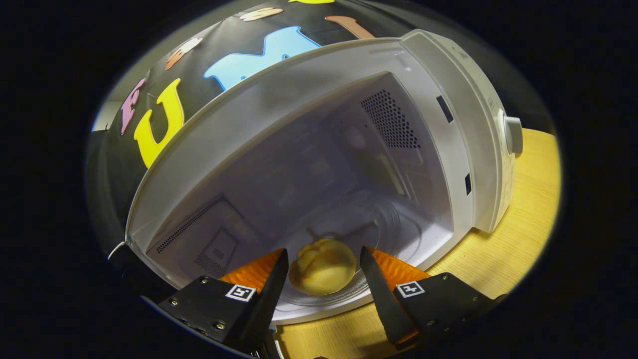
Estimate depth: the spot at pixel (323, 164). A rough figure will do. Write numbers in words.
Answer: Thirty centimetres
Estimate depth: the spot at pixel (405, 280). A rough figure will do. Write numbers in words.
Answer: Eight centimetres
Estimate depth: the spot at pixel (220, 282). A rough figure will do. Write numbers in words.
Answer: Seven centimetres
Estimate depth: the spot at pixel (390, 267). A rough figure will do. Write numbers in words.
Answer: Ten centimetres
